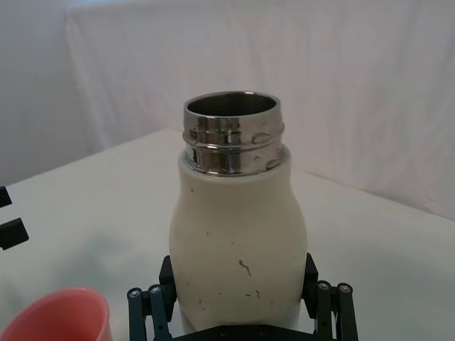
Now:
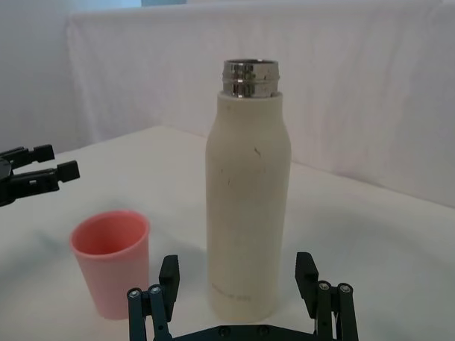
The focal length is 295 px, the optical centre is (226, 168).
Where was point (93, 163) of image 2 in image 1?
[87, 179]
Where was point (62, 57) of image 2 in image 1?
[62, 55]
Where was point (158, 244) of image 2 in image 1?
hidden
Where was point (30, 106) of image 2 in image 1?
[32, 110]
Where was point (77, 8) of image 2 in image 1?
[76, 1]
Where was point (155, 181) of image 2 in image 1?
[152, 205]
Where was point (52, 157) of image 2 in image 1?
[7, 203]
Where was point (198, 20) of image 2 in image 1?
[201, 9]
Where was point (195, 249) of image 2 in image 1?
hidden
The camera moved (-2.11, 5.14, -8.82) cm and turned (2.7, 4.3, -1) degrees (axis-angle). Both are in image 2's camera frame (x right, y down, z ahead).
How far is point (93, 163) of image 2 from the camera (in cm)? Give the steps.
Match in image 1: (87, 179)
Lens distortion: small
Without the rotation = (87, 179) rotated by (-2.7, -4.3, 1) degrees = (58, 191)
Parallax in x = 58 - 93 = -35 px
Pixels from centre = 58 - 226 = -168 px
Depth = (focal length * move right - pixels from centre * move ahead) / parallax = (295 * (-2.11) - (-168) * (-8.82)) / (-35) = (-622.45 - 1481.76) / (-35) = -2104.21 / (-35) = 60.1 cm
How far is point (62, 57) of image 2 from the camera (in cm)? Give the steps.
Match in image 1: (62, 55)
Lens distortion: small
Without the rotation = (62, 55) rotated by (-2.7, -4.3, 1) degrees = (37, 63)
Parallax in x = 37 - 62 = -25 px
Pixels from centre = 37 - 226 = -189 px
Depth = (focal length * move right - pixels from centre * move ahead) / parallax = (295 * (-2.11) - (-189) * (-8.82)) / (-25) = (-622.45 - 1666.98) / (-25) = -2289.43 / (-25) = 91.6 cm
